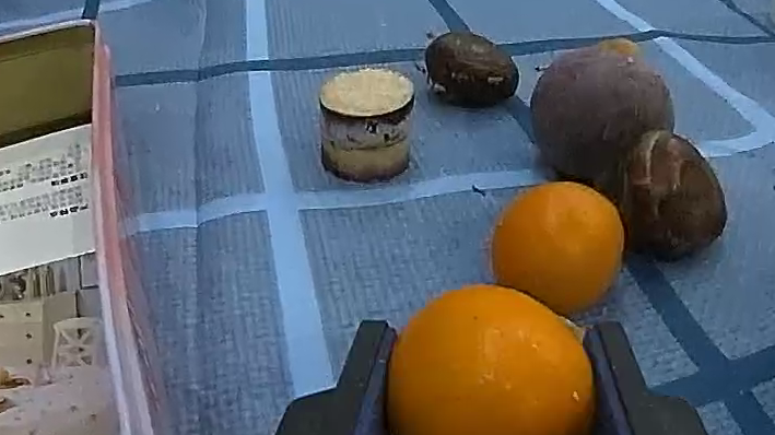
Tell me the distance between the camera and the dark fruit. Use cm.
~26.9 centimeters.
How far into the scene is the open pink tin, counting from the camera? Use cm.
~14.2 centimeters.
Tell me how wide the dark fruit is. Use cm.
~3.8 centimeters.
